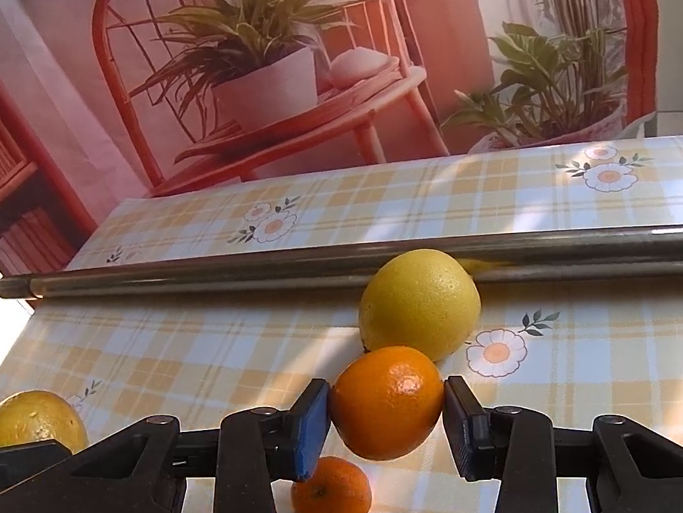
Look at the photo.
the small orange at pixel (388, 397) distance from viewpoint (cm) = 12.6
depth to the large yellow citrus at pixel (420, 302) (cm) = 21.6
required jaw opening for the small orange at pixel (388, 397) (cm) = 3.3
